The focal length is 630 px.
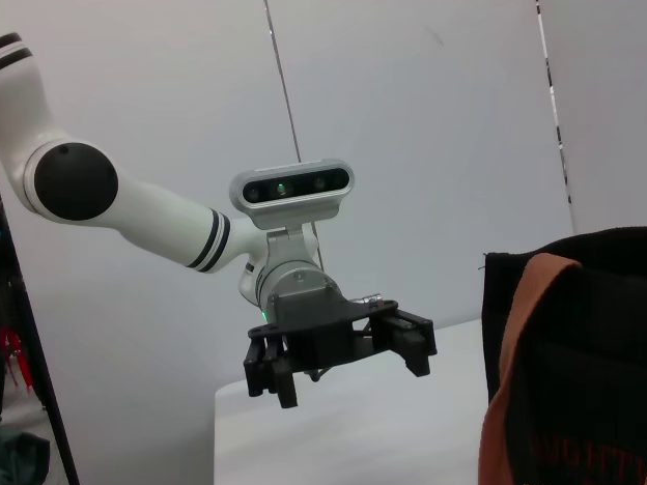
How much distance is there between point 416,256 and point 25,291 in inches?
21.52

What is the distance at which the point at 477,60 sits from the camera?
93.3cm

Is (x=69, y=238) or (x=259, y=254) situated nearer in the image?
(x=259, y=254)

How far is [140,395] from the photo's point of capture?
34.70 inches

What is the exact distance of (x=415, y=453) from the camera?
570 mm

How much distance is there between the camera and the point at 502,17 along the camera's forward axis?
933mm

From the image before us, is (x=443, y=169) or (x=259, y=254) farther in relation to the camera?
(x=443, y=169)

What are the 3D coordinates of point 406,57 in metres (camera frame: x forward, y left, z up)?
(0.915, -0.121, 0.269)

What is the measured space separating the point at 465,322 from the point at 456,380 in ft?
0.807

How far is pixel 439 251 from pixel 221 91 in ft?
1.293

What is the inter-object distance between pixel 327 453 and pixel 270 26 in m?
0.579

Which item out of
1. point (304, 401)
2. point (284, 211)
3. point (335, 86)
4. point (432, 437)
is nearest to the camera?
point (284, 211)

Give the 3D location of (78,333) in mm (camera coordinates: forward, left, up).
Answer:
(860, 332, -123)

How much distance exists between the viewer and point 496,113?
3.099 feet

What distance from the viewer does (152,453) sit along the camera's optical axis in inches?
35.11

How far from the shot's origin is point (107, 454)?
2.891ft

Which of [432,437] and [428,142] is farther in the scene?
[428,142]

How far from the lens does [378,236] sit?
3.054ft

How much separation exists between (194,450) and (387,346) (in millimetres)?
539

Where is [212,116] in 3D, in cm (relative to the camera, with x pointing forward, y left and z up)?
(87.7, 15.5, 17.5)

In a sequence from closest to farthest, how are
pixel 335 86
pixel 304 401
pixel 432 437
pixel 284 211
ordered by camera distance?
pixel 284 211, pixel 432 437, pixel 304 401, pixel 335 86

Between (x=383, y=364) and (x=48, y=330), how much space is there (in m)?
0.451

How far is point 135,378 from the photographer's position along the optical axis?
878mm
